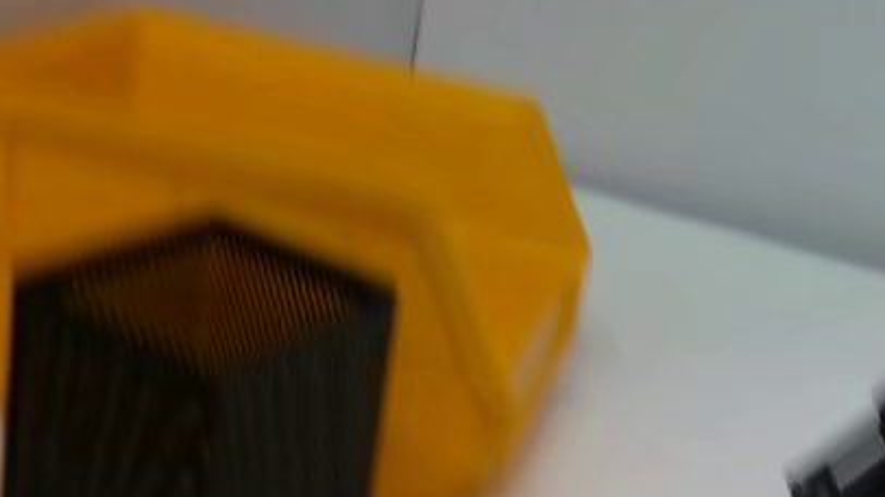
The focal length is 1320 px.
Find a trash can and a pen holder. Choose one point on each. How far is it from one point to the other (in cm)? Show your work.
Trash can: at (282, 171), depth ≈ 42.9 cm
Pen holder: at (195, 413), depth ≈ 31.5 cm
Offset across the image ≈ 4.9 cm
Depth offset = 42.9 − 31.5 = 11.4 cm
Distance = √(offset across the image² + depth offset²) = √(4.9² + 11.4²) = 12.4 cm
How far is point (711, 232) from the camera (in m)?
0.806
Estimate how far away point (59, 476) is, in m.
0.339
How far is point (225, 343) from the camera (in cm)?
40.1
